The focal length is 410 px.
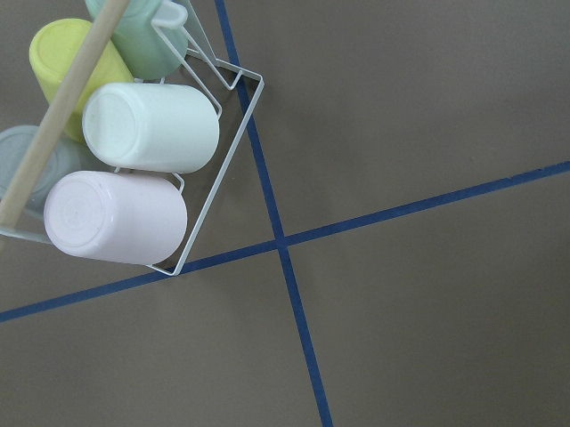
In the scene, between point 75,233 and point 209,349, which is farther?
point 209,349

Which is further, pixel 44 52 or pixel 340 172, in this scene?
pixel 340 172

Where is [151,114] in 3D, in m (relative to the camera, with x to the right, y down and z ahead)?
(-0.091, -0.070, 0.283)

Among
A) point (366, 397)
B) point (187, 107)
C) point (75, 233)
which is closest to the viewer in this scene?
point (75, 233)

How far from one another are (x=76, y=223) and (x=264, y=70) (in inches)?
10.54

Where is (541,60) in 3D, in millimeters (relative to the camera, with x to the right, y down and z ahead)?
(262, -159, 423)

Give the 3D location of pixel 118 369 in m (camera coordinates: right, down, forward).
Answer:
(-0.167, 0.154, 0.415)

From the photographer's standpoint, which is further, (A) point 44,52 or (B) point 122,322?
(B) point 122,322

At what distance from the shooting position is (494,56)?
1.405 ft

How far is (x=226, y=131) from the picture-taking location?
44.3 cm

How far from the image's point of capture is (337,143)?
1.411ft

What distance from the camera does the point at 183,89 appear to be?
33.2 centimetres

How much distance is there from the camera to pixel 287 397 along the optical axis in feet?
1.301

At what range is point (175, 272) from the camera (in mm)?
420

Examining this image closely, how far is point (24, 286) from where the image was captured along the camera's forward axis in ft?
1.436

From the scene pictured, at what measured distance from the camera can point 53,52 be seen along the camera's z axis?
0.291 m

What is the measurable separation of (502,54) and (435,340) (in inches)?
11.77

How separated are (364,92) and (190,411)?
368 mm

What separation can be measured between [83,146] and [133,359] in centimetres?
21.9

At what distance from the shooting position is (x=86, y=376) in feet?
1.369

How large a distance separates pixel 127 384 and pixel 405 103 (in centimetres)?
40.1

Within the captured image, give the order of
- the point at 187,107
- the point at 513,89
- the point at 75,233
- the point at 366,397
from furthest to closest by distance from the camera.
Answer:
the point at 513,89 > the point at 366,397 > the point at 187,107 > the point at 75,233

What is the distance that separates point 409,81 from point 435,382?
30.0cm
